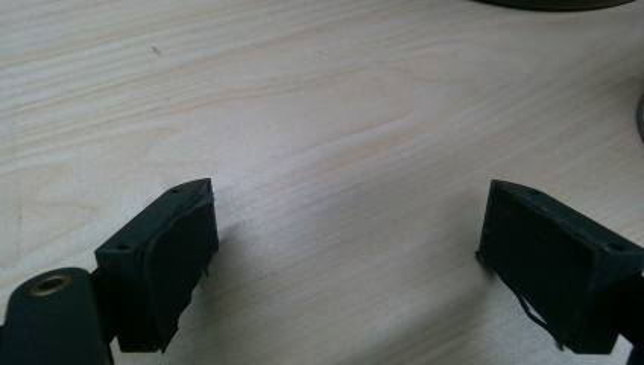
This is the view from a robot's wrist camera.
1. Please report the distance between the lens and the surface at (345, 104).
The camera is separated from the surface at (345, 104) by 13.3 cm.
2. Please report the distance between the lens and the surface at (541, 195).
The camera is separated from the surface at (541, 195) by 8.2 cm.
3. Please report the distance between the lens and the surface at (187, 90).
The camera is separated from the surface at (187, 90) by 13.5 cm.
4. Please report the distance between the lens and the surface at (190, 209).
The camera is separated from the surface at (190, 209) by 7.9 cm.
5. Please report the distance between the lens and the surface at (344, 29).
The camera is separated from the surface at (344, 29) by 15.2 cm.
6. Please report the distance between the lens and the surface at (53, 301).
The camera is separated from the surface at (53, 301) by 5.5 cm.
